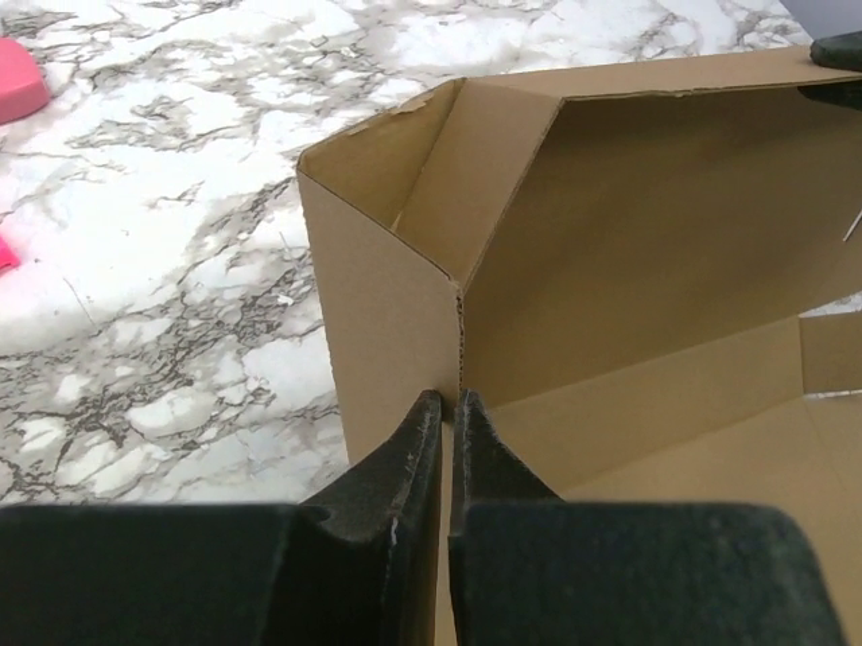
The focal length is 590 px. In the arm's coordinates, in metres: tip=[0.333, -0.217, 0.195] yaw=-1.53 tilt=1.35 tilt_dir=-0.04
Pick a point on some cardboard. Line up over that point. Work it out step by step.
Cardboard: pixel (586, 225)
Spot straight below the gripper: (451, 403)
Gap right in the image ≈ 0.065 m
Gap up in the image ≈ 0.094 m
Image right, in the arm's axes = (cos(yaw), sin(yaw)) = (cos(-1.53), sin(-1.53)) = (0.041, -0.999)
Image up, in the arm's axes = (-sin(yaw), cos(yaw)) = (0.999, 0.041)
Move = gap right × image right + gap up × image up = 0.065 × (0.041, -0.999) + 0.094 × (0.999, 0.041) = (0.097, -0.061) m
New position = tip + move = (0.333, -0.217) + (0.097, -0.061) = (0.430, -0.278) m
Distance to move = √(0.097² + (-0.061)²) = 0.115 m
Lined up before moving (within 0.02 m)? 0.115 ≥ 0.02, so no
